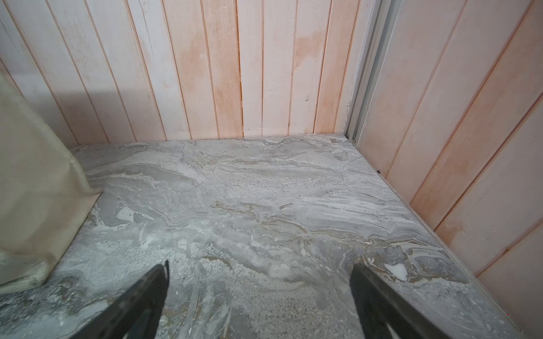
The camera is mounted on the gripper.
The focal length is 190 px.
What depth does the camera see point (215, 118) at?
A. 24 cm
B. 95 cm
C. 48 cm
D. 12 cm
C. 48 cm
What distance is point (387, 18) from the camera at?
A. 37 cm
B. 20 cm
A. 37 cm
distance point (208, 166) and point (387, 18)
A. 45 cm
B. 122 cm
C. 74 cm
A. 45 cm
what is the distance from camera to point (208, 166) minus the distance to point (65, 267)
A. 35 cm
B. 23 cm
C. 53 cm
D. 16 cm
D. 16 cm
Need depth of point (271, 277) from the camera.
A. 21 cm
B. 10 cm
A. 21 cm
At what distance from the camera does point (344, 299) appear?
A. 10 cm
B. 19 cm
B. 19 cm
Can you tell how far point (353, 234) is from the camera?
A. 14 cm
B. 8 cm
C. 25 cm
C. 25 cm
how far apart point (353, 234) and point (344, 299)
A. 39 cm
B. 18 cm
C. 8 cm
C. 8 cm
